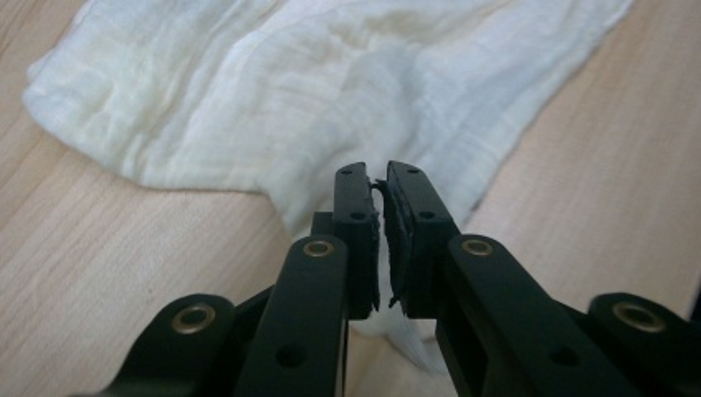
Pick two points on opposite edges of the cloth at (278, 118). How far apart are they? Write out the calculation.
True span ≈ 18.2 cm
Endpoints: (35, 118), (533, 118)
Span in the image = 533 - 35 = 498 px
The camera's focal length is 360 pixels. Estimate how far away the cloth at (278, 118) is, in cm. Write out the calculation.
Depth = focal length × true span / span in the image = 360 × 18.2 / 498 = 13.2 cm
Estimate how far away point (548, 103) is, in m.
0.138
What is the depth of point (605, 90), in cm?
14.1
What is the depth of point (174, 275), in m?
0.117
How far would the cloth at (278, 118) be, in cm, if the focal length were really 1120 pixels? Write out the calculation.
Depth = focal length × true span / span in the image = 1120 × 18.2 / 498 = 40.9 cm
